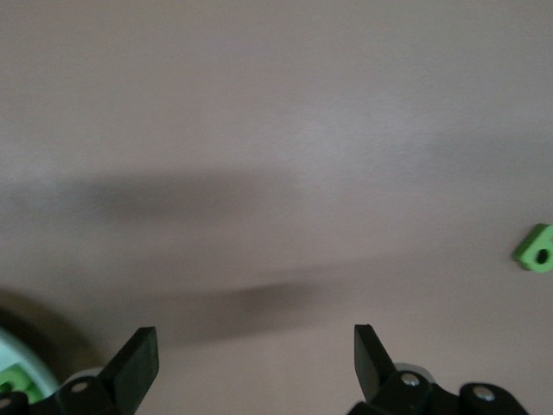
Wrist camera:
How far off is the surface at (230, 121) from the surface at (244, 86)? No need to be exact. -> Approx. 24 millimetres.
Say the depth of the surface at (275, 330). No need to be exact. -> Approx. 230 millimetres.
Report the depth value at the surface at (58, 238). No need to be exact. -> Approx. 211 millimetres.
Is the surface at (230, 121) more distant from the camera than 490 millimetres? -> No.
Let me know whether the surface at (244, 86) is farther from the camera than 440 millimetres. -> No.
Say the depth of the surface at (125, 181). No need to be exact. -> Approx. 211 millimetres.
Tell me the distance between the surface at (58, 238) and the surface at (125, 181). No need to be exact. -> Approx. 56 millimetres.
